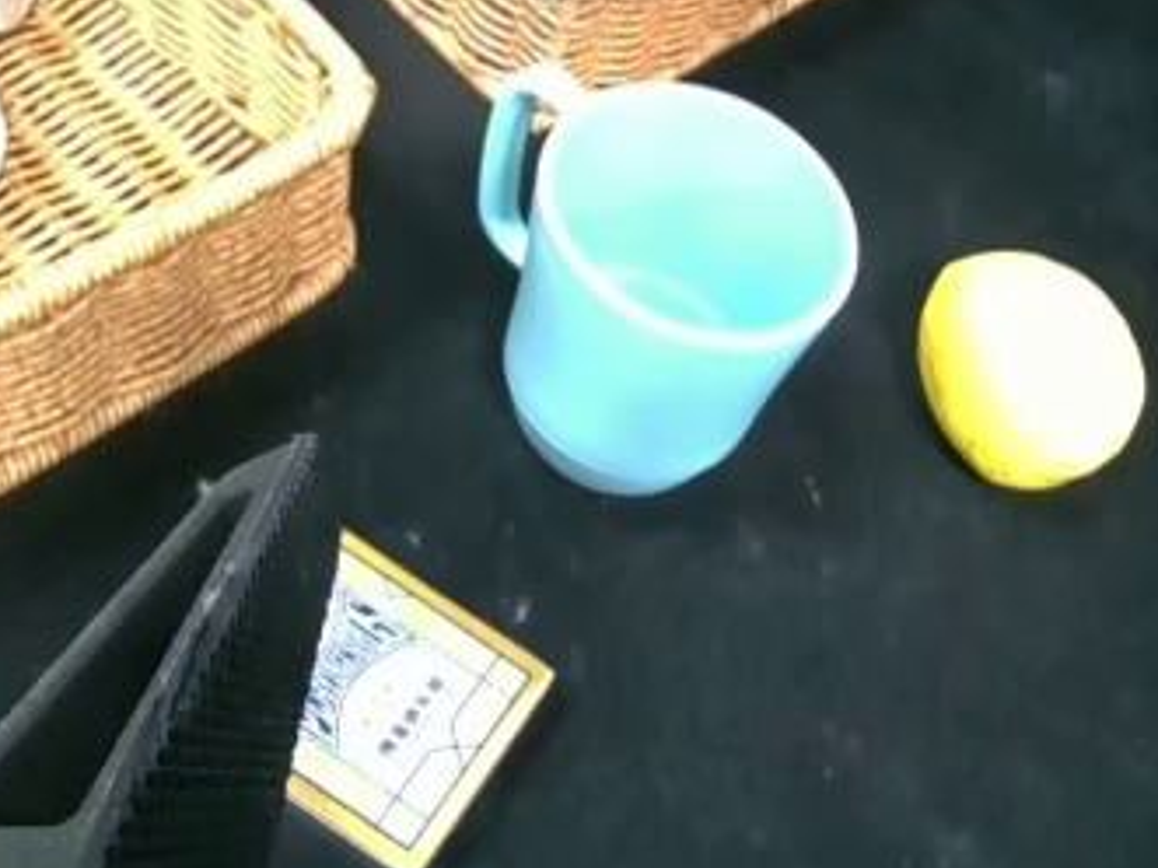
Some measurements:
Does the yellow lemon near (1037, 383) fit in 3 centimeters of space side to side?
no

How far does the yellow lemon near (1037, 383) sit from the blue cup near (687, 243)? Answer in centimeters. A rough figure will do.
roughly 11 centimeters

